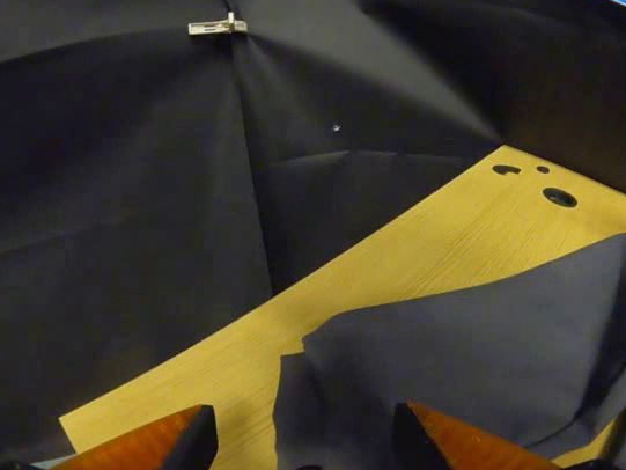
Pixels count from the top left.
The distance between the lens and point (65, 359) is 0.521 meters.
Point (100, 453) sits 0.086 meters from the camera.
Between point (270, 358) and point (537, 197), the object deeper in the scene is point (537, 197).
